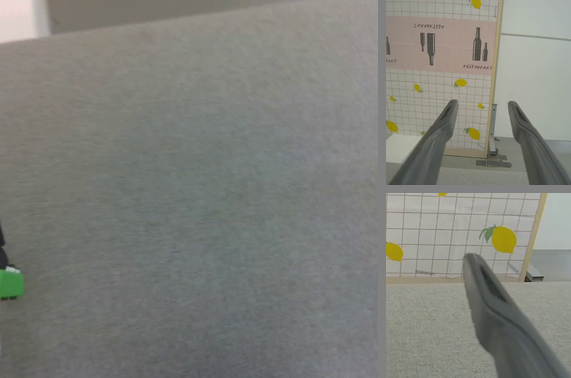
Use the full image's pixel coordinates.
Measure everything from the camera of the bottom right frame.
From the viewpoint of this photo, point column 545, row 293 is 16.4 inches away.
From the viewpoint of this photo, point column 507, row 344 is 3.8 inches away.
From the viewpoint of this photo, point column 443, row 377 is 10.0 inches away.
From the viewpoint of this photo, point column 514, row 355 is 3.6 inches away.
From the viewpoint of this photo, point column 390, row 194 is 29.7 inches away.
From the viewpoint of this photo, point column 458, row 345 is 11.5 inches away.
